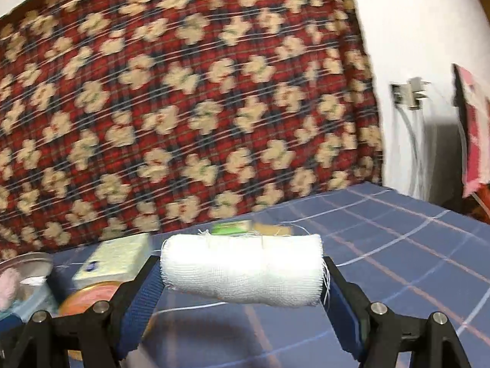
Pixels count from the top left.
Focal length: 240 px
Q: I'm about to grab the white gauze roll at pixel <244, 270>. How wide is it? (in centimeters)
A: 3.3 centimeters
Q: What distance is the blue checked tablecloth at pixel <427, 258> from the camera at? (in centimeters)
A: 23.9 centimeters
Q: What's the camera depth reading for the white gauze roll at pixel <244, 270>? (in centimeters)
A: 10.1 centimeters
